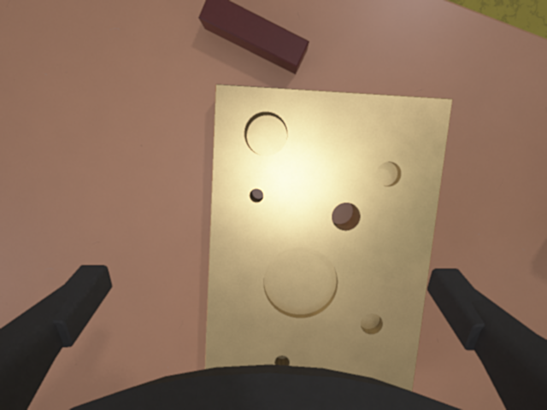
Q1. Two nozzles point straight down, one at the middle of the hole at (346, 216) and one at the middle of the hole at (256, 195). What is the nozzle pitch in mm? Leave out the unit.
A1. 55

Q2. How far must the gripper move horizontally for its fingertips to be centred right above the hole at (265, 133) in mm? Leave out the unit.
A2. 56

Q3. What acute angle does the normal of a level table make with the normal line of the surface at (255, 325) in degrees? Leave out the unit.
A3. 0

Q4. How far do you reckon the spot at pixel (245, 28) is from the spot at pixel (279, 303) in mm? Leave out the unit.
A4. 167

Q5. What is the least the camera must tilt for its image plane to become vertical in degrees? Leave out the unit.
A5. 82

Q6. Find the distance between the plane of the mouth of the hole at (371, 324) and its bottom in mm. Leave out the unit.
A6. 7

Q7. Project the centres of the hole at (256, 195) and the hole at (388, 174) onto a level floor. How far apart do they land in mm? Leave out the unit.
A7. 79

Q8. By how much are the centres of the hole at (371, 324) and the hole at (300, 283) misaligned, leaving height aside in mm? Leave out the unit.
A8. 52

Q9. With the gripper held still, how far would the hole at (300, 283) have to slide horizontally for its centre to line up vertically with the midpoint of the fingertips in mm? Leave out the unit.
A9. 39

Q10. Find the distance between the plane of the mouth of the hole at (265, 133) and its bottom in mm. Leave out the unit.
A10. 18

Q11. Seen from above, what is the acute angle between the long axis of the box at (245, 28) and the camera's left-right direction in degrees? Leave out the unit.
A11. 26

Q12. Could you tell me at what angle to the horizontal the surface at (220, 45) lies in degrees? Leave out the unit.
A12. 0

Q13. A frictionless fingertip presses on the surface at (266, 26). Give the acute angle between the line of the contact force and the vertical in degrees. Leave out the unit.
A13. 1

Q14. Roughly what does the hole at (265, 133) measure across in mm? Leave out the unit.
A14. 26

